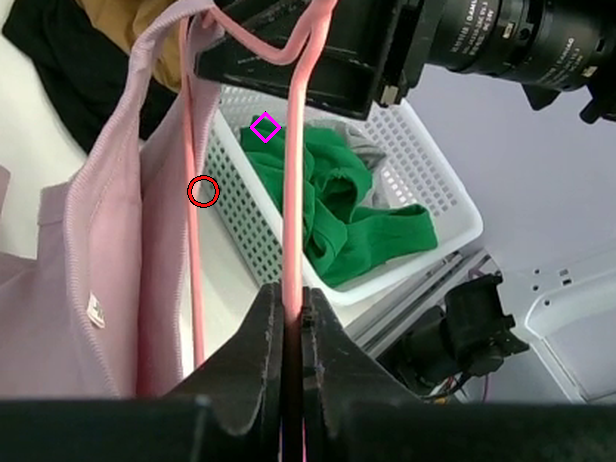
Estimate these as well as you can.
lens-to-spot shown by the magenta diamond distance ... 0.594 m
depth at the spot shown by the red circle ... 0.601 m
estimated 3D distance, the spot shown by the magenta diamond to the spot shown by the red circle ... 0.092 m
